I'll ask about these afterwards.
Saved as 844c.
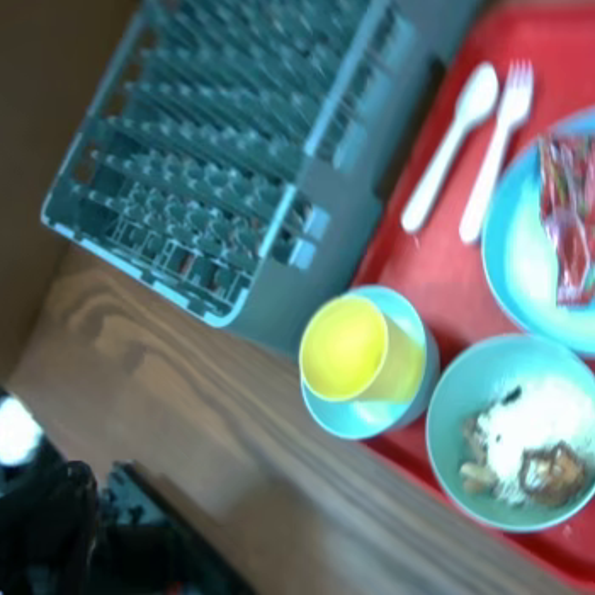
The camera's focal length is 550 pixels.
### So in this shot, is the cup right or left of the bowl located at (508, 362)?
Left.

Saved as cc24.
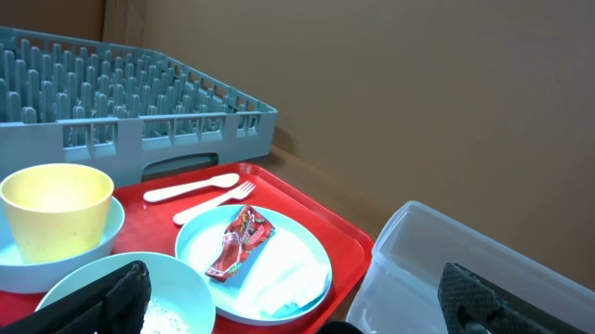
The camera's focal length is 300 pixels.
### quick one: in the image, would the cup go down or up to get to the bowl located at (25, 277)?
Down.

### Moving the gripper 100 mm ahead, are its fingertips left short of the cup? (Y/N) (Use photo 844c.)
Y.

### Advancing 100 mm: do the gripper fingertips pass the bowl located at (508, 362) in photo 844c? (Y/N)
N.

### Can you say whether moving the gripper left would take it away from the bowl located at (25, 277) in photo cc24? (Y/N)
N.

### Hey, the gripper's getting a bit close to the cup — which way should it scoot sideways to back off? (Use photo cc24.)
Right.

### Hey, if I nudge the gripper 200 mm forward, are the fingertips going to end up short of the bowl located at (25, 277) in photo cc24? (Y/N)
N.

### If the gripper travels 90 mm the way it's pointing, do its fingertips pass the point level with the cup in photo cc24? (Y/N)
N.

